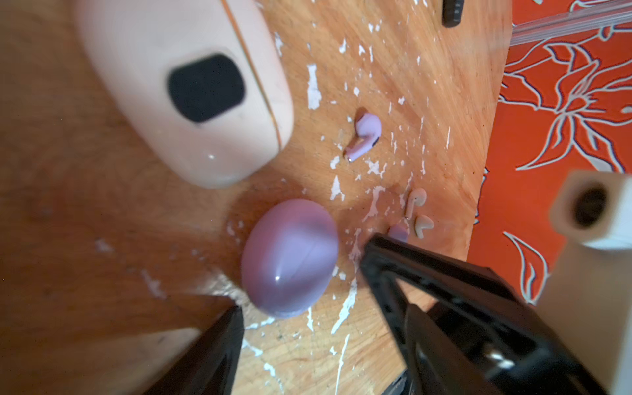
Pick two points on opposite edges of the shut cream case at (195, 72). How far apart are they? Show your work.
True span: about 4.3 cm
Edges: (119, 108), (271, 38)
Span in the image = sqrt((271 - 119)^2 + (108 - 38)^2) = 167 px
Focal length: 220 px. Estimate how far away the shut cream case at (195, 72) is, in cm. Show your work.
Distance = focal length * true span / span in the image = 220 * 4.3 / 167 = 5.7 cm
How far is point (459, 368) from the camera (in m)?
0.07
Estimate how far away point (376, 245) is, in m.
0.14
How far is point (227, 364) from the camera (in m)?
0.08
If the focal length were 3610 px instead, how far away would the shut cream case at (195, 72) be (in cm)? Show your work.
Distance = focal length * true span / span in the image = 3610 * 4.3 / 167 = 93.0 cm
